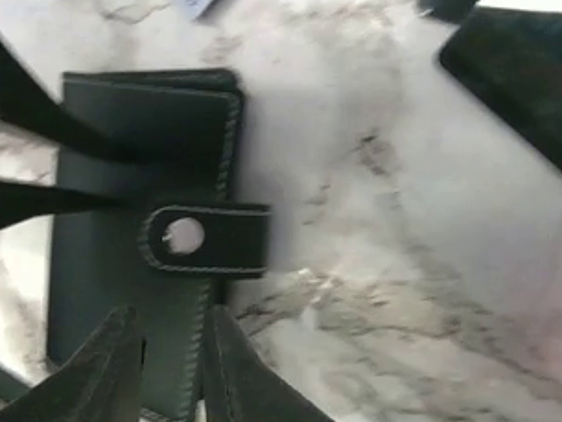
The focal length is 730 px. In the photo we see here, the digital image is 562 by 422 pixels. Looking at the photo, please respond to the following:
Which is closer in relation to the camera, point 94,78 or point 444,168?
point 444,168

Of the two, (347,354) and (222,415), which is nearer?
(222,415)

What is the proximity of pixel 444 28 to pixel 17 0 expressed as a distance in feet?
0.570

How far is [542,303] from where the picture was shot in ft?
0.581

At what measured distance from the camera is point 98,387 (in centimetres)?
9.5

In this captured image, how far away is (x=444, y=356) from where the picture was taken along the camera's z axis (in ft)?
0.623

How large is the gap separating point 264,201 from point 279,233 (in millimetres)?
11

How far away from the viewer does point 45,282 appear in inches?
10.79

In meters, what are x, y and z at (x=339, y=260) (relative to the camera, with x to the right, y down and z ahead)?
(0.016, 0.014, 0.205)

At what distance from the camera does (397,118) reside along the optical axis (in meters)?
0.195

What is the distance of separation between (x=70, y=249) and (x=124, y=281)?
27mm

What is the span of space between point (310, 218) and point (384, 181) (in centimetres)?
2.5

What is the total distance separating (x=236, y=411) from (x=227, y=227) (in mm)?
111

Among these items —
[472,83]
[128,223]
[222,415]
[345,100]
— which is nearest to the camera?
[222,415]

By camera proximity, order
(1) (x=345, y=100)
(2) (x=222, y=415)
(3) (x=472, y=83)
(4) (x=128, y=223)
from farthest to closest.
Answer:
(4) (x=128, y=223) → (1) (x=345, y=100) → (3) (x=472, y=83) → (2) (x=222, y=415)

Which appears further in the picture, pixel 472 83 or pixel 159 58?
pixel 159 58

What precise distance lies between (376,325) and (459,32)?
0.257 feet

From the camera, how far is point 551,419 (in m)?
0.177

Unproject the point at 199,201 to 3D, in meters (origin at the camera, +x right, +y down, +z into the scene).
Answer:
(-0.022, -0.002, 0.197)

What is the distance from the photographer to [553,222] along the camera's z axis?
0.175 meters

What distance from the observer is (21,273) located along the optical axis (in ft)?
0.924

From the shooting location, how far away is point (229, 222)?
197mm

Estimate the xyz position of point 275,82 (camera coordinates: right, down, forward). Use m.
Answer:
(-0.002, -0.038, 0.214)
